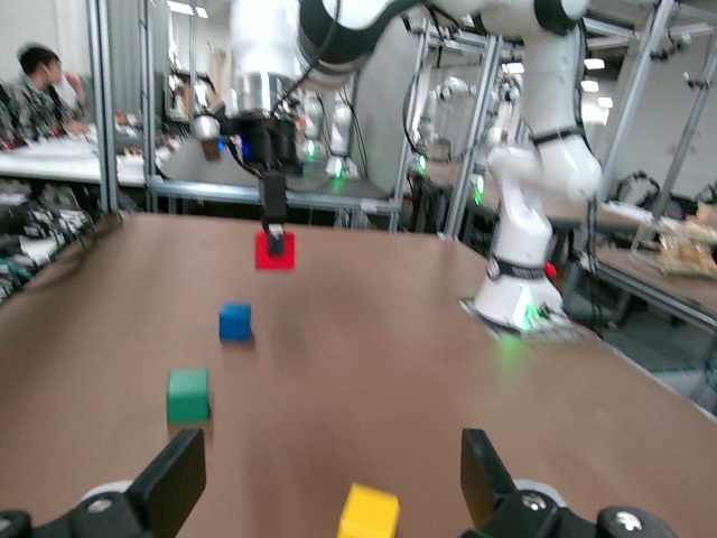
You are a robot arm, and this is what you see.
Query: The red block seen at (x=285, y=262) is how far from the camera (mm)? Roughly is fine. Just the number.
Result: 661
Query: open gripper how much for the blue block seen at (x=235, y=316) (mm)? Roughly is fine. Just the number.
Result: 52
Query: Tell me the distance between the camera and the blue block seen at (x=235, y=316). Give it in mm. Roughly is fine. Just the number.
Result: 767
